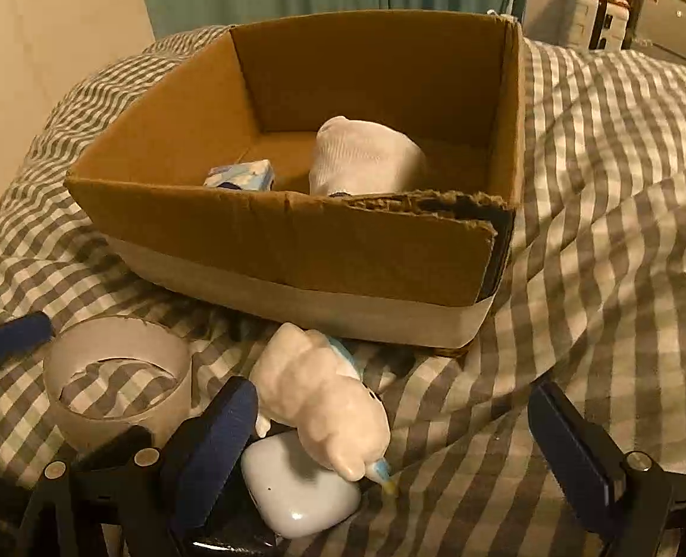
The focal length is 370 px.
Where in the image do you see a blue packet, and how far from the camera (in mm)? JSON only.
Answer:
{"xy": [243, 176], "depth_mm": 243}

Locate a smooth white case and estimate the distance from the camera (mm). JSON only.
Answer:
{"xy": [300, 488], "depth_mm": 140}

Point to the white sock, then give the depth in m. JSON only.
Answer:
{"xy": [362, 159], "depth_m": 0.195}

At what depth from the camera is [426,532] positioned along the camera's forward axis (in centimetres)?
10.6

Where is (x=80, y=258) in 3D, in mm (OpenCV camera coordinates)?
(-188, -14, 211)

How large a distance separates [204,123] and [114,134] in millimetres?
86

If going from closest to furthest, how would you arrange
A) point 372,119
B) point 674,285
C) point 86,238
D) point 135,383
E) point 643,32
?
point 674,285 < point 135,383 < point 86,238 < point 372,119 < point 643,32

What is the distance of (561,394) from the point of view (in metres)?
0.08

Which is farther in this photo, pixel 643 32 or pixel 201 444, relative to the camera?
pixel 643 32

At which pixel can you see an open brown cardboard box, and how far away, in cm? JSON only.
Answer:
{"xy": [300, 239], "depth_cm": 12.1}

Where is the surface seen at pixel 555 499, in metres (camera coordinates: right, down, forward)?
(0.063, 0.069, 0.085)

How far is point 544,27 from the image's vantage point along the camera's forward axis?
4.814 feet

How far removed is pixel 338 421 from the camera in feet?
0.43

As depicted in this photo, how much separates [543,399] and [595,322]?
73 mm

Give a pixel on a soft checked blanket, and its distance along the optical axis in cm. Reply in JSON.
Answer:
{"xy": [663, 239], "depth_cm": 12.3}

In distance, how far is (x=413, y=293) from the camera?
0.424 ft

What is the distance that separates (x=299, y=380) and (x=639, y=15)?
193.7 centimetres

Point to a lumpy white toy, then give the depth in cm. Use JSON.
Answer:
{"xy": [329, 405], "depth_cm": 13.5}

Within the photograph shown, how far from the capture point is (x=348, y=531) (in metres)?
0.13

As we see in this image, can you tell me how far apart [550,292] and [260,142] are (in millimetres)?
269

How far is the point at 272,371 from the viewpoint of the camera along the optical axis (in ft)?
0.48

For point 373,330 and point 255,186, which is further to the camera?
point 255,186

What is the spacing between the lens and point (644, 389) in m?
0.09
